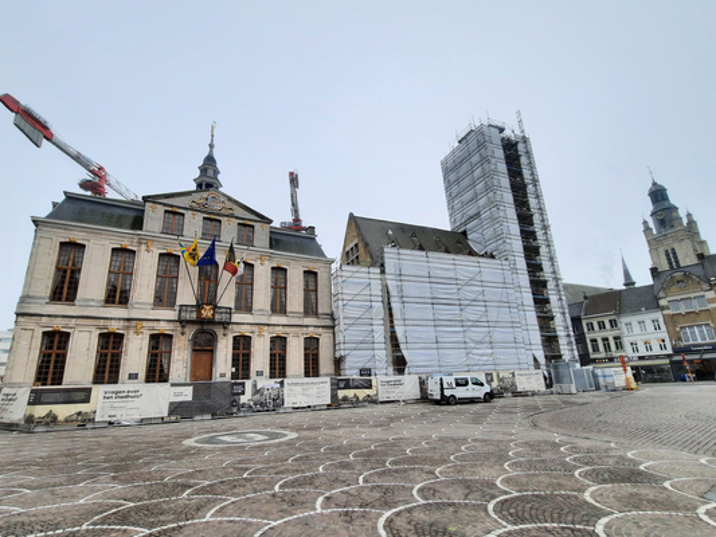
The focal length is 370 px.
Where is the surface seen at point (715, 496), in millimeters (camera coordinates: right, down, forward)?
(4418, 2815, 4583)

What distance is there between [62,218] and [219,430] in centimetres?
1779

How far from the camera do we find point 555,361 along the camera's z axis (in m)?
33.2

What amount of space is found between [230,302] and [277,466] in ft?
62.9

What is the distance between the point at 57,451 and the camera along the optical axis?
9980 mm

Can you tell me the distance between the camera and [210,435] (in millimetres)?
12138

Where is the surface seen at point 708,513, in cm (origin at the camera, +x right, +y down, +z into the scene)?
(384, 269, 406)

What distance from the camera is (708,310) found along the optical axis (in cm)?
4024

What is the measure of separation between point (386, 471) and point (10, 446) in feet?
40.6

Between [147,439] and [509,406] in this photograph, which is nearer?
[147,439]

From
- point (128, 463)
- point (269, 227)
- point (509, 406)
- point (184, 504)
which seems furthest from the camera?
point (269, 227)

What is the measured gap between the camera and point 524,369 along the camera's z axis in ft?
98.9

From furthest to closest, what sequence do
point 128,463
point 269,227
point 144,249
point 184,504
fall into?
1. point 269,227
2. point 144,249
3. point 128,463
4. point 184,504

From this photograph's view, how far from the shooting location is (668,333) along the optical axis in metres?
42.6

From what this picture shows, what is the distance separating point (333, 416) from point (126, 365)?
12.9 m

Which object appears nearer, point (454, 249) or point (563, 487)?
point (563, 487)

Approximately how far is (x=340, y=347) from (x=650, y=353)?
130 ft

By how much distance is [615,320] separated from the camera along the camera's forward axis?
47.9 metres

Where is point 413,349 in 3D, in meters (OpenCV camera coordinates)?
(4.04, 5.95, 27.35)

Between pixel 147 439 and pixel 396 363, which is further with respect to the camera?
pixel 396 363

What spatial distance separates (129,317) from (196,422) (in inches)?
350

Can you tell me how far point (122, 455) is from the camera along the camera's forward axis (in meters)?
8.88

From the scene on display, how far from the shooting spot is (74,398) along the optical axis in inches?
659
